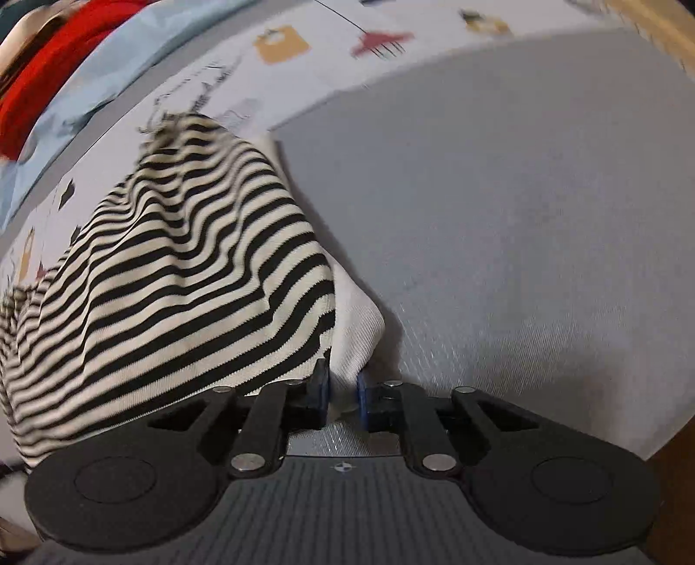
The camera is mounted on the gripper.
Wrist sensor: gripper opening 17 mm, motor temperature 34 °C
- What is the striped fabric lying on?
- A grey surface with a printed border
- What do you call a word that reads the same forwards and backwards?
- A palindrome
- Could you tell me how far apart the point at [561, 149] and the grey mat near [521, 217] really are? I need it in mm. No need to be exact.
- Roughly 80 millimetres.
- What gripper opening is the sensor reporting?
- 17 mm
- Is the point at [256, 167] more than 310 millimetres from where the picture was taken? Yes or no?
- No.
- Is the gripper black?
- Yes, the gripper is black.
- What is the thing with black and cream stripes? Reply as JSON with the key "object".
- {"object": "striped cloth"}
